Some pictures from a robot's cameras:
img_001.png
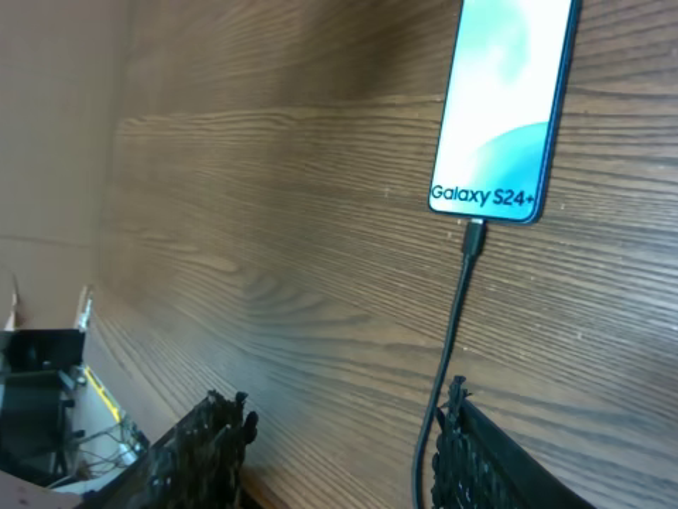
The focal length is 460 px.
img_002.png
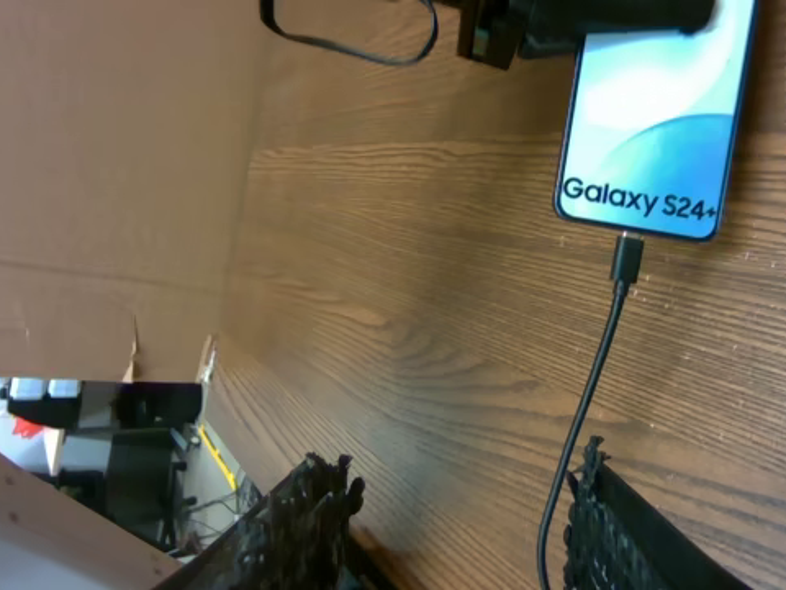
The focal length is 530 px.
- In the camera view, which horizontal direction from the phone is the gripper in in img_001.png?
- Left.
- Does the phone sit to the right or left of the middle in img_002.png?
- Right.
